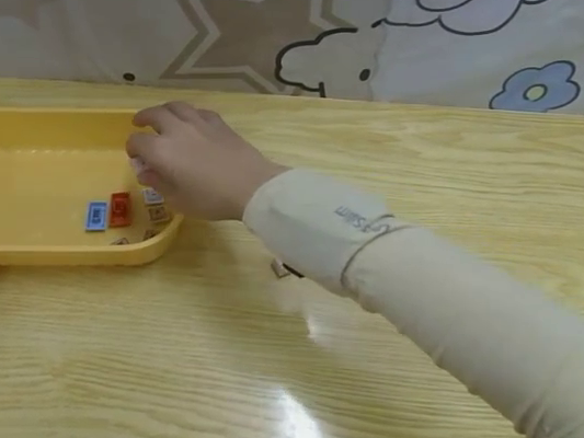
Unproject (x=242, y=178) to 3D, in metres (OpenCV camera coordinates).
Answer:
(-0.034, -0.031, 0.364)

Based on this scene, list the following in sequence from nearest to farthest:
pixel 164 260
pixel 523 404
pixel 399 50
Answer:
pixel 523 404, pixel 164 260, pixel 399 50

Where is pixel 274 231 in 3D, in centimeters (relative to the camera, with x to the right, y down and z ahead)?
(-1.1, 0.7, 32.8)

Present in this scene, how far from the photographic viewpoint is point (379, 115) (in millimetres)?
627

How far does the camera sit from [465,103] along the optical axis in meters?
0.637

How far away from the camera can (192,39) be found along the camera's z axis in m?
0.538

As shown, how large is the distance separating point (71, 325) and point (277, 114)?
33.1 centimetres

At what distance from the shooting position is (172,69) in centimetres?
58.1

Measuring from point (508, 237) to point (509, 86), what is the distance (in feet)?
0.642

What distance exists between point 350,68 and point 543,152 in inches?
9.29

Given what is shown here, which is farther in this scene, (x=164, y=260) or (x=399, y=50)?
(x=399, y=50)

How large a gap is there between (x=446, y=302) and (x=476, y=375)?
4.0 cm

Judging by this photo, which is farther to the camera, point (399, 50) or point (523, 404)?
point (399, 50)

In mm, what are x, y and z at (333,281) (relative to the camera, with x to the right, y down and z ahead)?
(23, 39, 322)

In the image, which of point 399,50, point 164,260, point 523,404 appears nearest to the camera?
point 523,404

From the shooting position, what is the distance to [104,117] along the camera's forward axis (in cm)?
53.5

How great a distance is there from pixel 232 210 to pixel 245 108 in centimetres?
28.7

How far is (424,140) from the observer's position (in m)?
0.612

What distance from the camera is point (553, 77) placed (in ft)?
2.004

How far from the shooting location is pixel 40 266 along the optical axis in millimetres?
466

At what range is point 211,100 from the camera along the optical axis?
0.617 meters

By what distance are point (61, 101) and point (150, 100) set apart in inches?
3.98
